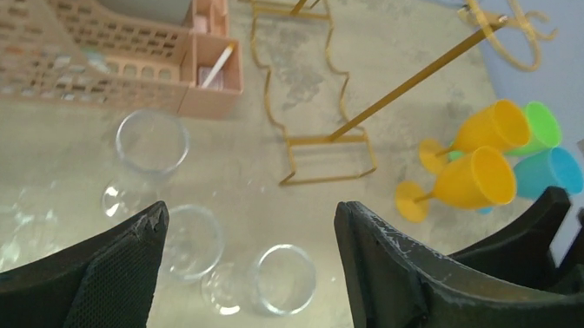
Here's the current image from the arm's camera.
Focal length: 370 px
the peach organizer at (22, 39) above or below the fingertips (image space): above
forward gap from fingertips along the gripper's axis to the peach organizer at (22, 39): 8.9 inches
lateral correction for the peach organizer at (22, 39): 9.2 inches left
